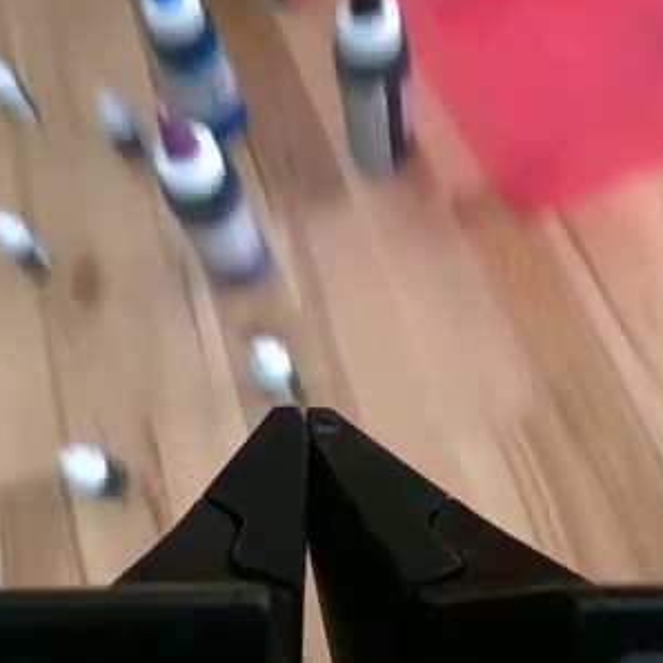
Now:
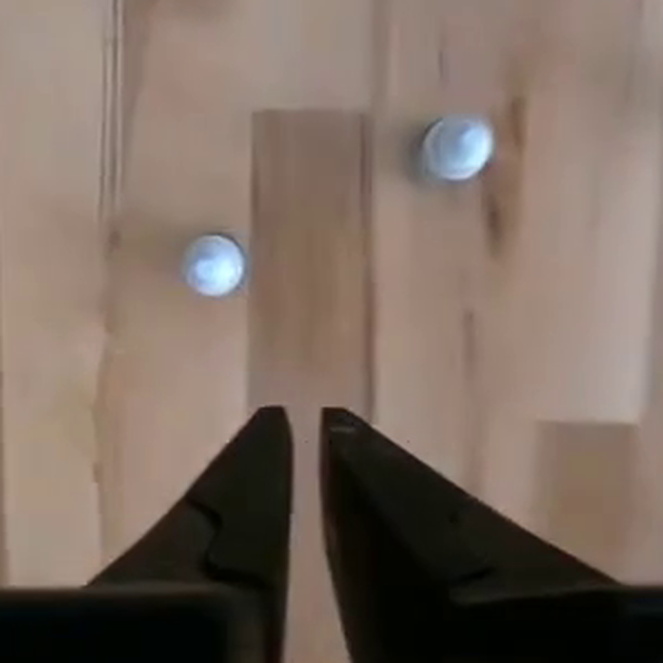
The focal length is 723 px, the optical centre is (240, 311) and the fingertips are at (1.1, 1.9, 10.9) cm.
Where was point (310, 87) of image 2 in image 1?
[24, 464]
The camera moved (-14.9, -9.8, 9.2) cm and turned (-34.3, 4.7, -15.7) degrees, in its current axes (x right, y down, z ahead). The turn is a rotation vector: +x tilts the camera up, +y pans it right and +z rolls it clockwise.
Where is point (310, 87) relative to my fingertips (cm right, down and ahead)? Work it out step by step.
In image 1: (24, 464)
Lens distortion: small
With the camera's turn undone = (24, 464) rotated by (34.3, -4.7, 15.7) degrees = (-38, -68)
Disparity in x = -38 - 310 = -348 px
Pixels from centre = -38 - 240 = -278 px
Depth = (focal length * move right - pixels from centre * move ahead) / disparity = (723 * (-14.9) - (-278) * 9.2) / (-348) = (-10772.7 - (-2557.6)) / (-348) = -8215.1 / (-348) = 23.6 cm
Right of the camera = (x - centre x) * depth / focal length = (310 - 240) * 23.6 / 723 = 2.3 cm
Down from the camera = (y - centre y) * depth / focal length = (87 - 311) * 23.6 / 723 = -7.3 cm
Offset = (right, down, depth) - fingertips = (2.3, -7.3, 23.6) - (1.1, 1.9, 10.9) = (1.2, -9.2, 12.7) cm
Is that point where the fingertips would close? no
